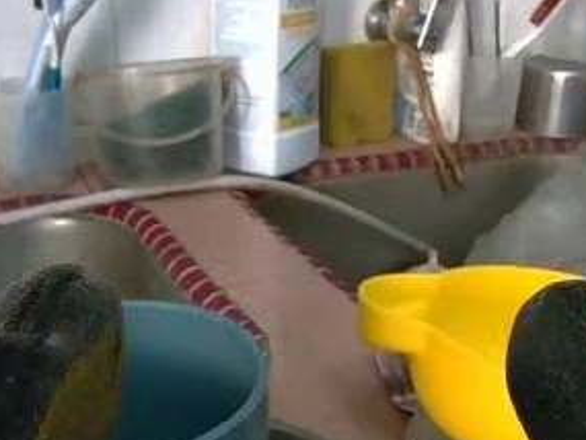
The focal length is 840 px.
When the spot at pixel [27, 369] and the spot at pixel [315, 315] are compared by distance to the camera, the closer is the spot at pixel [27, 369].
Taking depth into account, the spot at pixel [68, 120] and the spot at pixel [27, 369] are 585 millimetres apart.
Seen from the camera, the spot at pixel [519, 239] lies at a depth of 737 millimetres.
